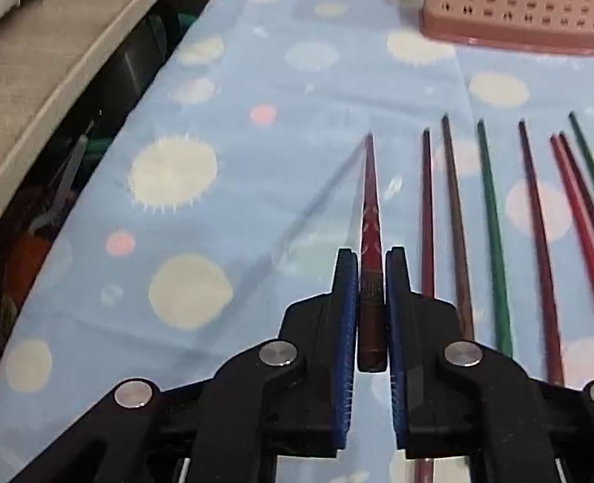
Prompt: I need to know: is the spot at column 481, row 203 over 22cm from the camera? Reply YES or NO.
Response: YES.

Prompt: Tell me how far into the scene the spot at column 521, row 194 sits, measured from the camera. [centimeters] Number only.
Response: 28.1

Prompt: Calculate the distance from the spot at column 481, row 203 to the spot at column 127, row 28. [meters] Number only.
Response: 0.295

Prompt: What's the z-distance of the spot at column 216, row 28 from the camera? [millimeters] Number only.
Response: 412

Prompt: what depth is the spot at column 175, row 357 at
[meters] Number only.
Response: 0.239

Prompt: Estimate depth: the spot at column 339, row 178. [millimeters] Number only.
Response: 300

